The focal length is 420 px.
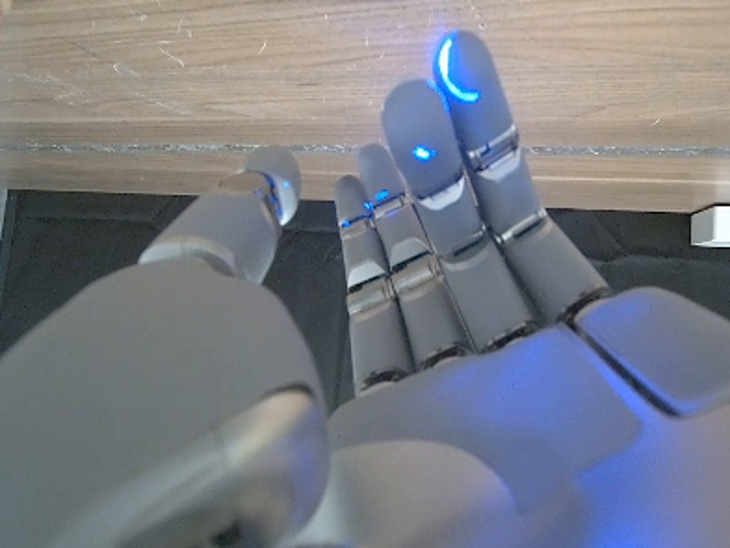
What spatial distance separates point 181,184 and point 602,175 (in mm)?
618

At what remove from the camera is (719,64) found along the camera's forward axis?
200mm

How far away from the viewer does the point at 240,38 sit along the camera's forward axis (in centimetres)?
25.7

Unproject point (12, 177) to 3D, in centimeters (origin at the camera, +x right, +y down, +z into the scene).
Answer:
(-58.6, -15.3, 81.9)

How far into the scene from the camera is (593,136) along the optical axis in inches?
12.50

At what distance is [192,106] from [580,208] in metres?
0.503

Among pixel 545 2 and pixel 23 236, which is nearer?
pixel 545 2

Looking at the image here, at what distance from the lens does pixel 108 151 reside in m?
0.559

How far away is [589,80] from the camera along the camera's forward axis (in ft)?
0.780

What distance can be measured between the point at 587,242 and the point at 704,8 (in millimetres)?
456

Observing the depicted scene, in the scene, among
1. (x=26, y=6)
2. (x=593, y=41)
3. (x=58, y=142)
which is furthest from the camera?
(x=58, y=142)

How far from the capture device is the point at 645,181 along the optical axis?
41.0 cm

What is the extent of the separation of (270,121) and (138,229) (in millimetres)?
566

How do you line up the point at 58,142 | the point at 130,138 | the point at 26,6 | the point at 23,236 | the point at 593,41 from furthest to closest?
the point at 23,236, the point at 58,142, the point at 130,138, the point at 26,6, the point at 593,41

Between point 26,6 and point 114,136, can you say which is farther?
point 114,136

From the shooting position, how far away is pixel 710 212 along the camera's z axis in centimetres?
47.5

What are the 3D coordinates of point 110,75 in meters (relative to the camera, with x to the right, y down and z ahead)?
(-0.181, -0.134, 0.336)

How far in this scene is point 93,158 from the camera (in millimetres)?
609

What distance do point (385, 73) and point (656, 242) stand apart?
499mm

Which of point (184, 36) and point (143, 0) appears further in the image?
point (184, 36)

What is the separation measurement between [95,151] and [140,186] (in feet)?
0.665

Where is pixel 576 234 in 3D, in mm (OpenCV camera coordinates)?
(322, -54, 583)

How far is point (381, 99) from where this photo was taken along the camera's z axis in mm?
310
